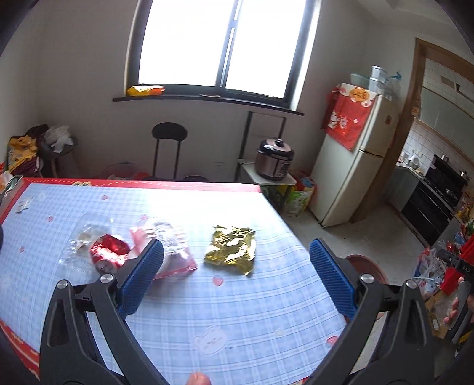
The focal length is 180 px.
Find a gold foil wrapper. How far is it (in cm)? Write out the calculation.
Position in the image: (233, 245)
Edge pixels: (212, 239), (254, 254)
Apparent span = sqrt((254 - 212)^2 + (254 - 239)^2) = 45 px
True span: about 10.9 cm
Depth = focal length * true span / apparent span = 180 * 10.9 / 45 = 43.6 cm
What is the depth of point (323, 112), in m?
1.544
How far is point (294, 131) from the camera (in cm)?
160.4
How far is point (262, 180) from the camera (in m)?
1.348
